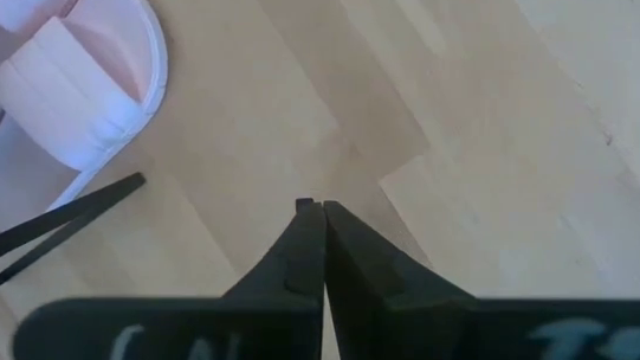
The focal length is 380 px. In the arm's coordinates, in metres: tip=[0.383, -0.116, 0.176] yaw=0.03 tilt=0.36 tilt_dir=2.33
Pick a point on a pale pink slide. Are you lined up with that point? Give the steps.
Pale pink slide: at (76, 88)
Where the gripper would land: (365, 160)
Offset right in the picture ≈ -0.205 m
Offset up in the picture ≈ 0.054 m
Picture right, in the arm's axes = (cos(yaw), sin(yaw)) = (cos(0.03), sin(0.03)) = (1.000, 0.030)
Picture up, in the arm's axes = (-sin(yaw), cos(yaw)) = (-0.030, 1.000)
Move = offset right × picture right + offset up × picture up = -0.205 × (1.000, 0.030) + 0.054 × (-0.030, 1.000) = (-0.207, 0.048) m
Target = tip + move = (0.383, -0.116) + (-0.207, 0.048) = (0.176, -0.068) m
Length of the move = √((-0.207)² + 0.048²) = 0.212 m
Lined up (within 0.02 m)? 0.212 ≥ 0.02, so no
